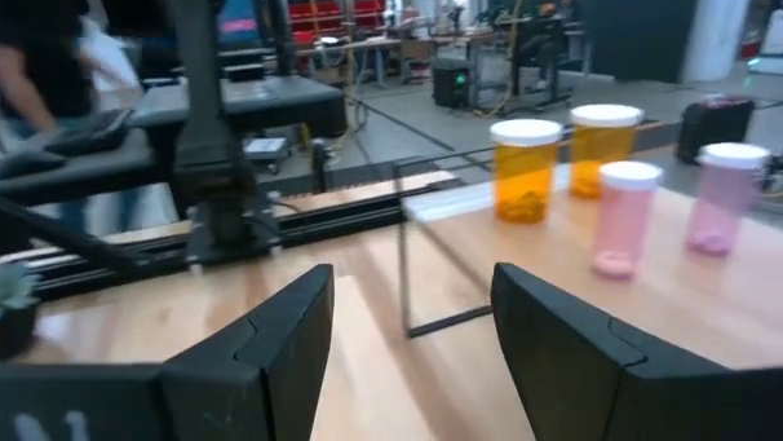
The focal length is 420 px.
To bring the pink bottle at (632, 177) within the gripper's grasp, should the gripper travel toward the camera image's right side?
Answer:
yes
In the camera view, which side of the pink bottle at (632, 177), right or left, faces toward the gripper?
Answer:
left
